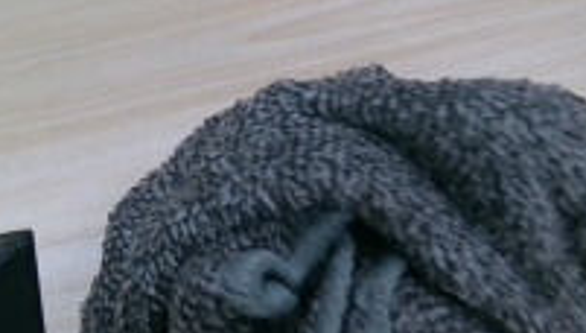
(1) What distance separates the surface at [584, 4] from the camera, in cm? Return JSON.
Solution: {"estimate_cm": 23}
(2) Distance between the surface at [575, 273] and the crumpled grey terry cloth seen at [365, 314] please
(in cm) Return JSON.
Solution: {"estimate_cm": 4}
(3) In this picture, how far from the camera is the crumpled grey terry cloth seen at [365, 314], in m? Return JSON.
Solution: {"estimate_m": 0.09}
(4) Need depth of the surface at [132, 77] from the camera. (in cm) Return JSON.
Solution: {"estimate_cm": 20}
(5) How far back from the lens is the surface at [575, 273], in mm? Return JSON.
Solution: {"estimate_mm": 100}
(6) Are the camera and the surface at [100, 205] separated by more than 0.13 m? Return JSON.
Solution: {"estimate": true}
